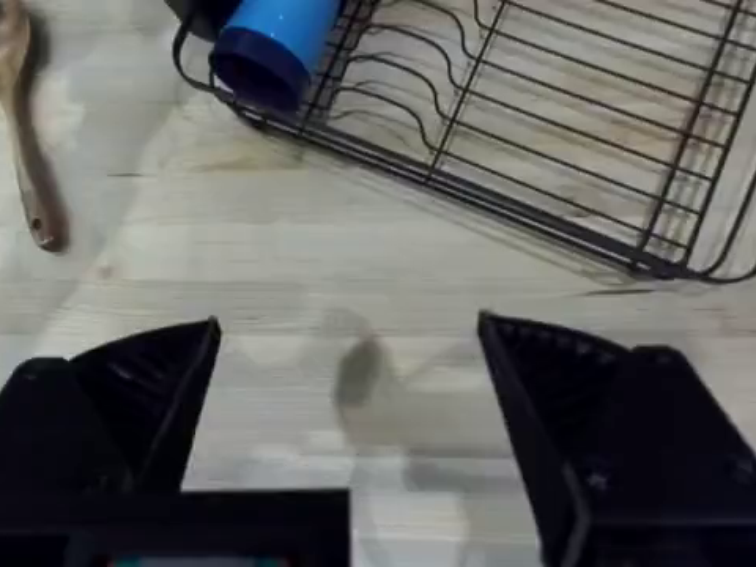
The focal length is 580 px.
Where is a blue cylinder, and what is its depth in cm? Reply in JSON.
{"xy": [271, 46], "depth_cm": 39.6}
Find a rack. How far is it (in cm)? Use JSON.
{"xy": [570, 128], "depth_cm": 45.5}
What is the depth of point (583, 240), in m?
0.428
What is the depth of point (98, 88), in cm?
51.2
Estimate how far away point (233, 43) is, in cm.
39.9
